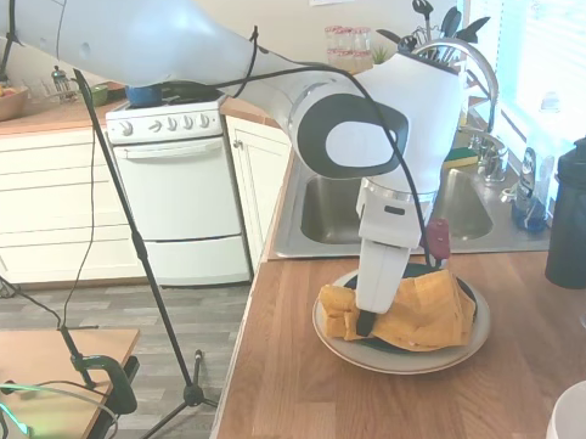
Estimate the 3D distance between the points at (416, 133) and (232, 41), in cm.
21.4
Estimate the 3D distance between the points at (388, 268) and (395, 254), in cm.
1.6
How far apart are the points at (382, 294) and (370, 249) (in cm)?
5.0
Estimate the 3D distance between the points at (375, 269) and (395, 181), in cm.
9.6
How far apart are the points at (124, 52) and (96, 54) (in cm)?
2.2
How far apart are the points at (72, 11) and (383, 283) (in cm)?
36.5
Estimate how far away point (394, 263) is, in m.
0.486
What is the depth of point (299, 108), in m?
0.467
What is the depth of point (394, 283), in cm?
49.1
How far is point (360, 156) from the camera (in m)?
0.456
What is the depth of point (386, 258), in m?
0.487
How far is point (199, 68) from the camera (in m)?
0.488
